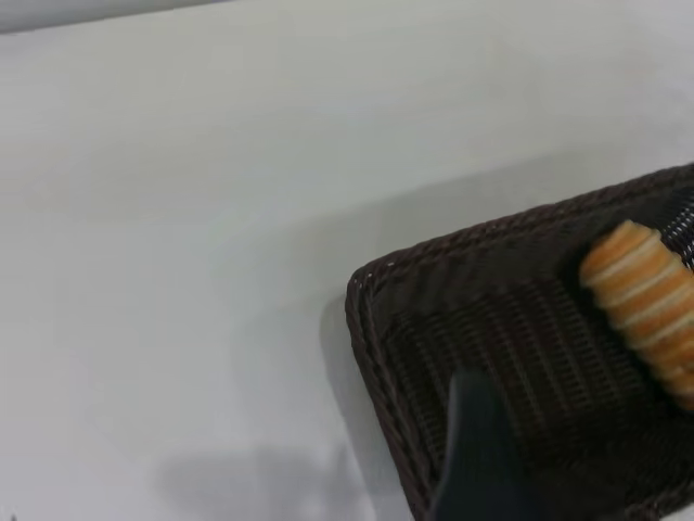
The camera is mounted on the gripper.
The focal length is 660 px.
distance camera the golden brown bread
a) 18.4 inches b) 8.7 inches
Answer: a
